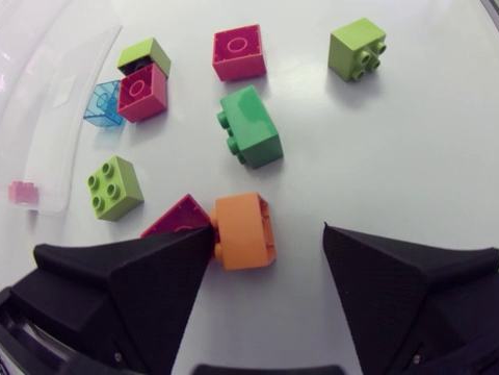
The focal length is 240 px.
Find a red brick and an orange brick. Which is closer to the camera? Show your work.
Red brick: at (179, 217), depth ≈ 11.5 cm
Orange brick: at (247, 231), depth ≈ 9.0 cm
Depths: 9.0 < 11.5
Closer: orange brick
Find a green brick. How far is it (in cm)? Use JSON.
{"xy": [251, 127], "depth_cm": 10.8}
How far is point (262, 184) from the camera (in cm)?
13.2
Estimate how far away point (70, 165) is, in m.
0.16
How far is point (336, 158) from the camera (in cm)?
13.0
